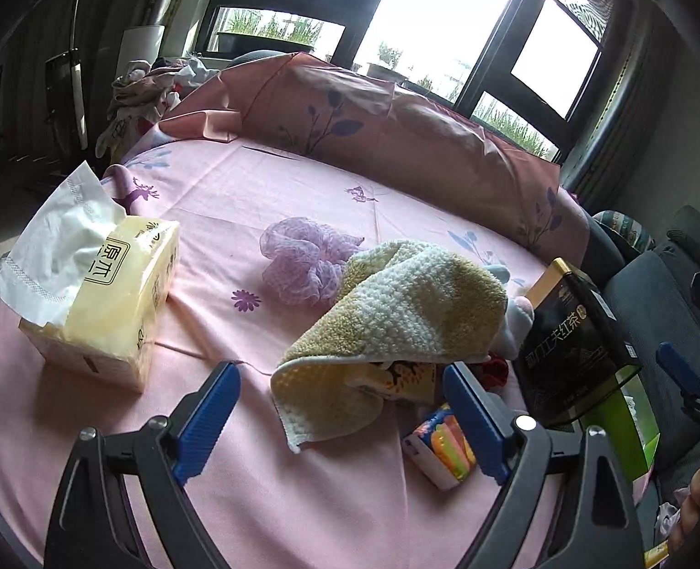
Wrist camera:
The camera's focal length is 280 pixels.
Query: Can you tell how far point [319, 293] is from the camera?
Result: 0.220m
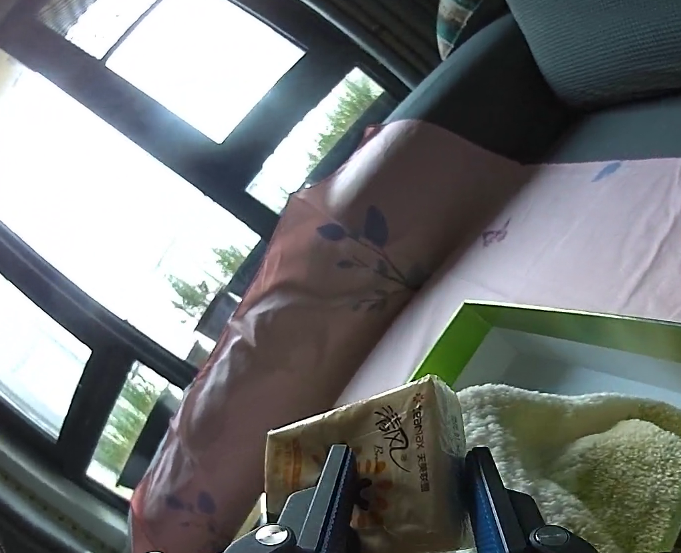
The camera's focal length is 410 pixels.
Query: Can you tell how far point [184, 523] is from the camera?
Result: 0.664m
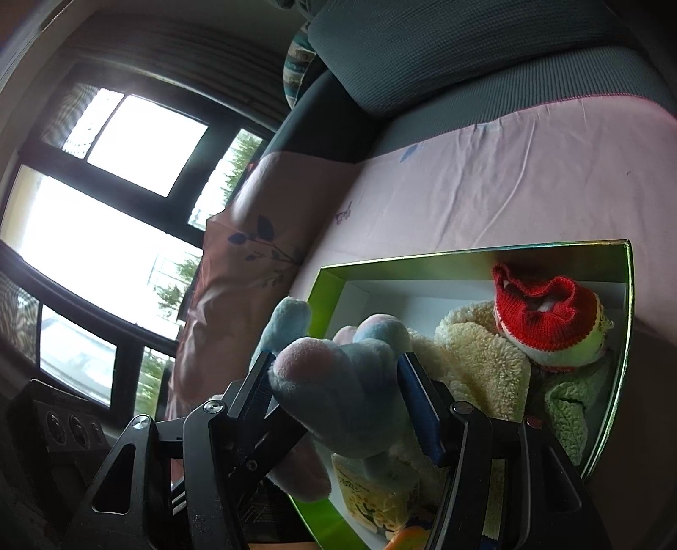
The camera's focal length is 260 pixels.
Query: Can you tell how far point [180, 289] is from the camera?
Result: 1.203m
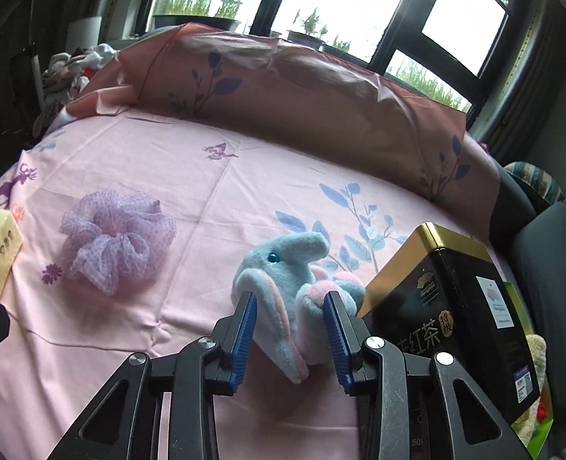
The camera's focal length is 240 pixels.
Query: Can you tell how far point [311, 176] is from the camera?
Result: 0.376m
